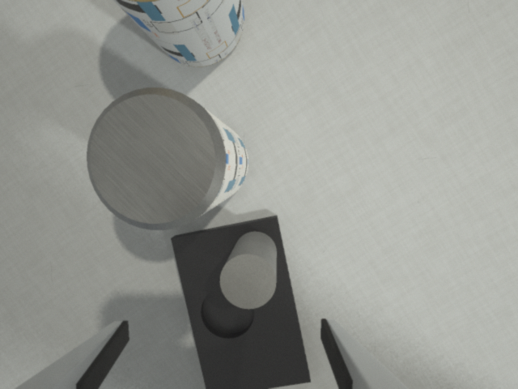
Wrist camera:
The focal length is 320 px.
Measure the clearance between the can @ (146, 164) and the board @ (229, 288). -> roughly 21 mm
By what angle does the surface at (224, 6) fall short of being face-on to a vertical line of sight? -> roughly 90°
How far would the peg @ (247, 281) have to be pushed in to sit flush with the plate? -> roughly 65 mm
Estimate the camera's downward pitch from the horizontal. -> roughly 84°
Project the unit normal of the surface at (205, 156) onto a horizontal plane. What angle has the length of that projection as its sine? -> roughly 0°
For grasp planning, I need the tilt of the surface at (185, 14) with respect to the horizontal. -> roughly 90°
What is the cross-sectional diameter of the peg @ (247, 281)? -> roughly 34 mm
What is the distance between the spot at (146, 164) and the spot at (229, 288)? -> roughly 92 mm
